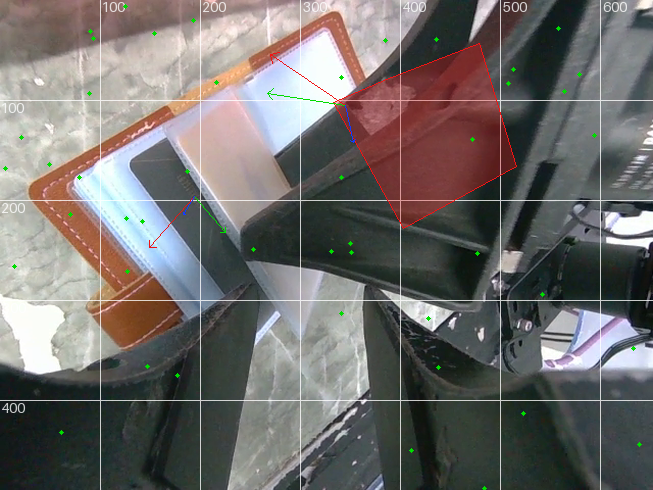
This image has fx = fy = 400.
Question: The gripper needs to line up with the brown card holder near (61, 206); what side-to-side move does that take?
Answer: Approximately 8.6 cm left.

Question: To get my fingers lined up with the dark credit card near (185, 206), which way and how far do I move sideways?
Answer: Looks like 5.0 cm left.

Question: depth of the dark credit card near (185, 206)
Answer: 13.7 cm, roughly.

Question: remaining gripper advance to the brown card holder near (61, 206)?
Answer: 0.9 cm from the fingertips.

